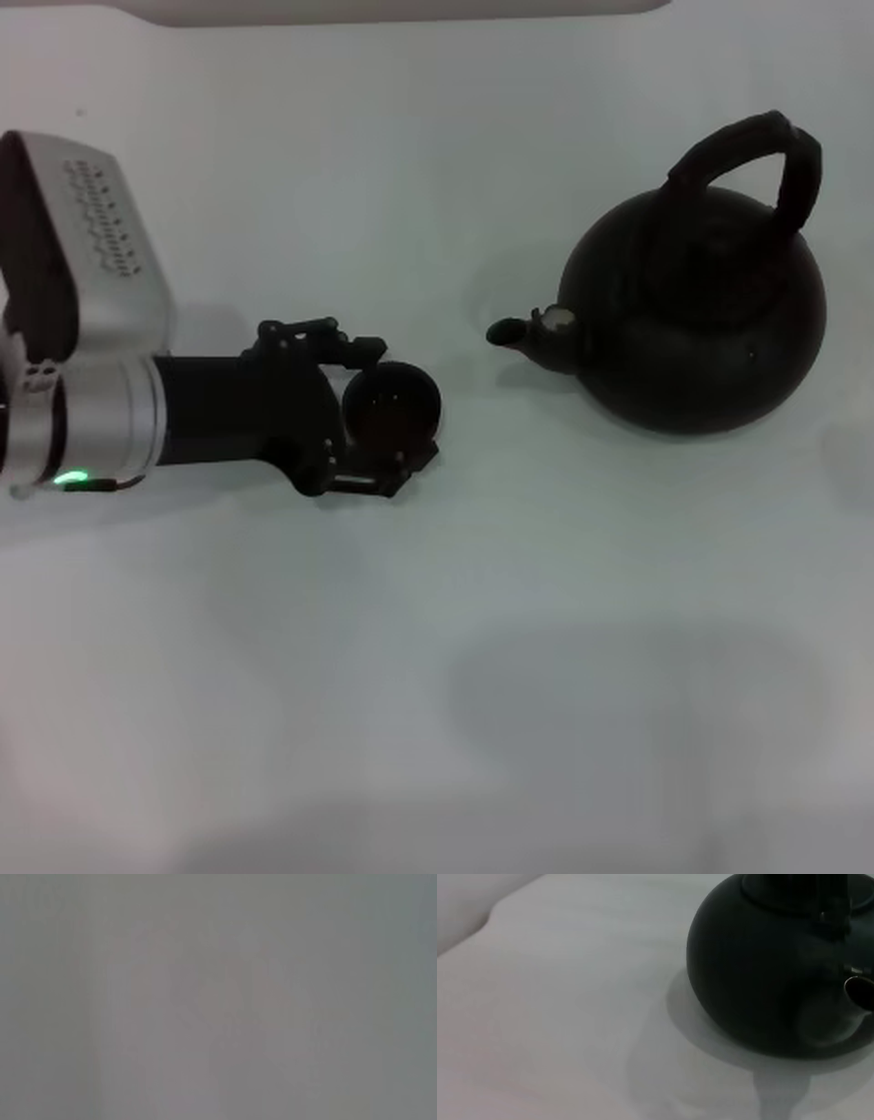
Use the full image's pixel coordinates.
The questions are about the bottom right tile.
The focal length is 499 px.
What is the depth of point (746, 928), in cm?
25.8
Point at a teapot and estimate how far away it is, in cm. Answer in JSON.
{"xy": [807, 969], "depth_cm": 23.4}
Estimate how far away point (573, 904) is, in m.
0.468
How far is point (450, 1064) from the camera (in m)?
0.291
